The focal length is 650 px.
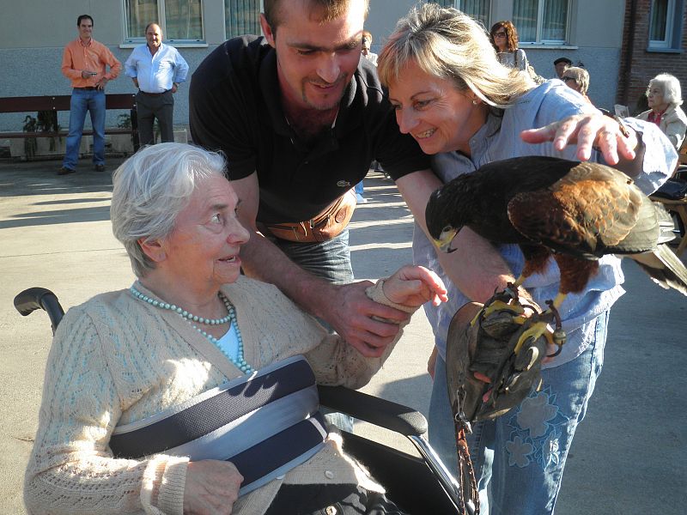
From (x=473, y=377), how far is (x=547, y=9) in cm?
1597

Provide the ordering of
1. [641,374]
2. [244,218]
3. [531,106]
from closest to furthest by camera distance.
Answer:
[531,106] < [244,218] < [641,374]

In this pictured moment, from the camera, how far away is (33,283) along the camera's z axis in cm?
554

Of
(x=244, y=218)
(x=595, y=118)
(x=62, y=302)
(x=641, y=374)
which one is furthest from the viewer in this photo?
(x=62, y=302)

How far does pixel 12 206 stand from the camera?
8.80 meters

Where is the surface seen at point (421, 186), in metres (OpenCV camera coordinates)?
(0.28, -0.25, 2.35)

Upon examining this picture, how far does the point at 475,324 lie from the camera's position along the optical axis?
5.30ft

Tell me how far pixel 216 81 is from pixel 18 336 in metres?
2.94

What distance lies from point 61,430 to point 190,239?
0.64 metres

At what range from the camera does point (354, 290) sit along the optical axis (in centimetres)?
213

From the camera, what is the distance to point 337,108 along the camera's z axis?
246cm

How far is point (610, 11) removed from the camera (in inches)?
605

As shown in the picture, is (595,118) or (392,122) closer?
(595,118)

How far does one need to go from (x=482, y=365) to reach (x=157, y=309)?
98cm

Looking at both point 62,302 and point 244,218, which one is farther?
point 62,302

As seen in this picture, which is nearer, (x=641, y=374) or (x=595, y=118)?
(x=595, y=118)

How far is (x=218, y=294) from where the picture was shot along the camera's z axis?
86.6 inches

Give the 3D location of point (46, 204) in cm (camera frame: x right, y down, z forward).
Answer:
(-407, -72, 895)

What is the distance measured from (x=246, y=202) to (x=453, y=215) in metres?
0.92

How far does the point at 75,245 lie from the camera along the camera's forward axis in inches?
271

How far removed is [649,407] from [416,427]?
2.38 metres

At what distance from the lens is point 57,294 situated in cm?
525

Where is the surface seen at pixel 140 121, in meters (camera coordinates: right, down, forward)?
(-3.44, -2.31, 11.05)
